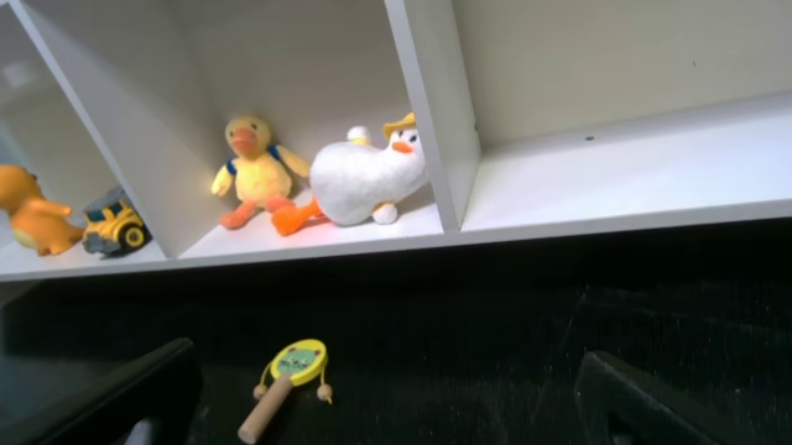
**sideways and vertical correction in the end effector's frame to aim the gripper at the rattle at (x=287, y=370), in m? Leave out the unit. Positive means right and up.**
[-0.092, -0.192]

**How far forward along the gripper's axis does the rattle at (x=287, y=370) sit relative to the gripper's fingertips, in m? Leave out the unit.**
0.165

